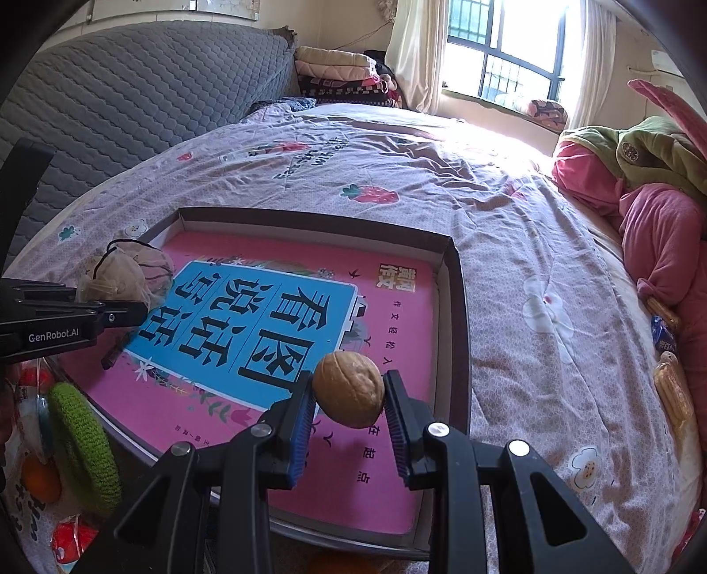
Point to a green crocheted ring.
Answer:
(84, 446)

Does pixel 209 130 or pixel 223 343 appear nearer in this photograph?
pixel 223 343

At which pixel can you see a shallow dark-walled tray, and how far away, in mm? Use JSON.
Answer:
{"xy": [455, 283], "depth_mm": 185}

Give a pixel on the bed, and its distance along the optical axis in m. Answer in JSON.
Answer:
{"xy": [530, 265], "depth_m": 0.250}

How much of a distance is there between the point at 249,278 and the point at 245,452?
169 millimetres

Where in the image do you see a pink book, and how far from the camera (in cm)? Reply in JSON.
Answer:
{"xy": [274, 318], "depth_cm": 18.3}

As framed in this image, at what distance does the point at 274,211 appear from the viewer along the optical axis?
0.802 feet

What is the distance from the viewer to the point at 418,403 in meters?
0.10

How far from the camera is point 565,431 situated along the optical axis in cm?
12.4

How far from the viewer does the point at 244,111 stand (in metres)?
0.93

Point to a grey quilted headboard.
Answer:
(133,106)

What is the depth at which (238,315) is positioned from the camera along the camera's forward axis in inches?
7.19

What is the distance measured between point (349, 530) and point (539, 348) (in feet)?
0.60

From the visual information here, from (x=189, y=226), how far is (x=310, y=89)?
172.4 cm

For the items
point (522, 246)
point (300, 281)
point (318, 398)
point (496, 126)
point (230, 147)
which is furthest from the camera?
point (496, 126)

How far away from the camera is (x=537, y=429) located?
0.430 feet

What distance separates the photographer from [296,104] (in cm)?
103.8

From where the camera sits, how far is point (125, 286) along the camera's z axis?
141 mm

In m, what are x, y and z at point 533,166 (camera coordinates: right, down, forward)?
(0.513, -0.400, 0.556)

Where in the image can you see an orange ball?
(40, 481)

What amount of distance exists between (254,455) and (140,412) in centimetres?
11.9

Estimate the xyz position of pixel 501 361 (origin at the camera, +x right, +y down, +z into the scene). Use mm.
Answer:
(105, 37, 167)

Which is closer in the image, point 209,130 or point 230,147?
point 230,147
